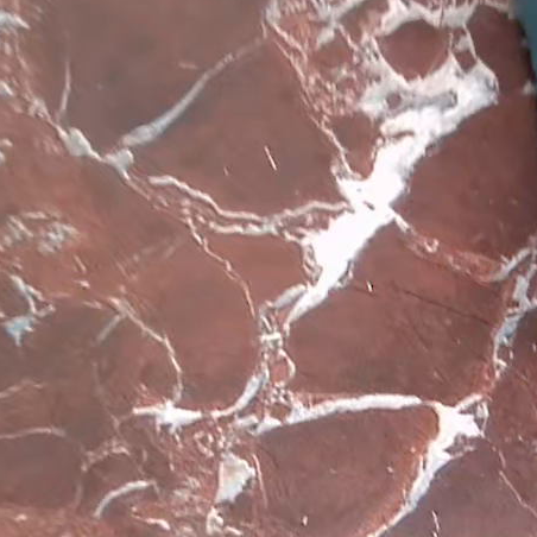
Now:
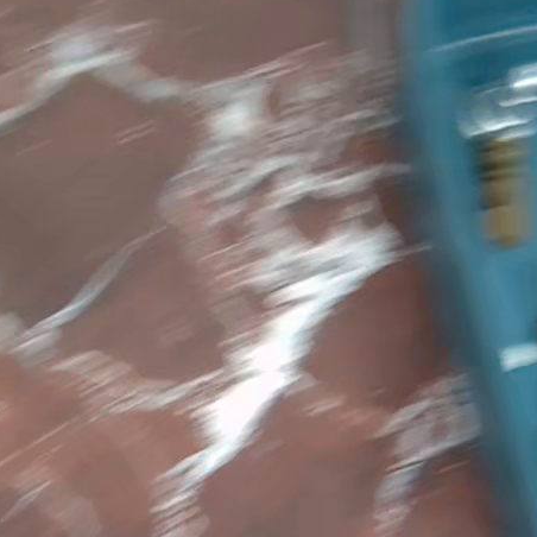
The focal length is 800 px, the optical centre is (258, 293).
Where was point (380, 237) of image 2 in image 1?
[479, 75]
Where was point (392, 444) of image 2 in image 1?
[499, 292]
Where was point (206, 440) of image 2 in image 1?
[304, 274]
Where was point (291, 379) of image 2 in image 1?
[393, 217]
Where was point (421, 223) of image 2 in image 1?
[530, 61]
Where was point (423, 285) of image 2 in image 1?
[527, 128]
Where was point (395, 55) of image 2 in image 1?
out of view
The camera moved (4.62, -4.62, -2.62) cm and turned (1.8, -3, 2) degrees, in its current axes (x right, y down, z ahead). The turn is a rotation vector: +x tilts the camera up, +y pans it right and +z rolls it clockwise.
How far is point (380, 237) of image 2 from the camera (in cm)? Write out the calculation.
In image 1: (479, 75)
Lens distortion: small, but non-square pixels can throw off triangulation
Estimated depth ≈ 30.4 cm
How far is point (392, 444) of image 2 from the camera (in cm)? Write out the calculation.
In image 1: (499, 292)
Lens distortion: small, but non-square pixels can throw off triangulation
Estimated depth ≈ 28.8 cm
